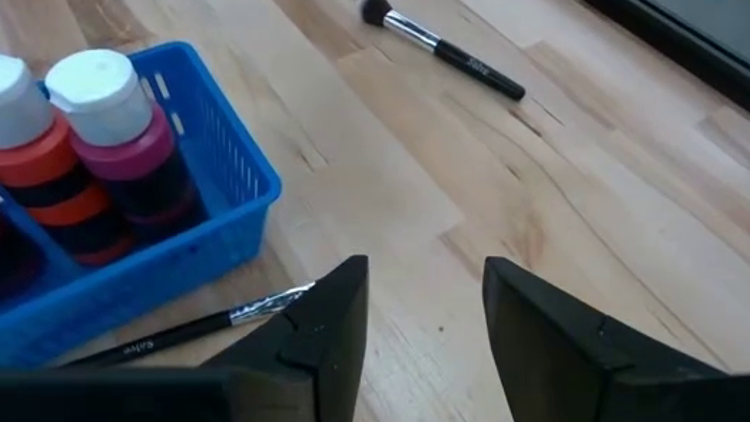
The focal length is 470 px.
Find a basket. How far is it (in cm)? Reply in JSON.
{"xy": [83, 301], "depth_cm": 16.4}
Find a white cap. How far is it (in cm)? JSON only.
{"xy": [92, 79], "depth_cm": 15.3}
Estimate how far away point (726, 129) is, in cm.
31.0
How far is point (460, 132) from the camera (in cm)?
29.1
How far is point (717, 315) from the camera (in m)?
0.231
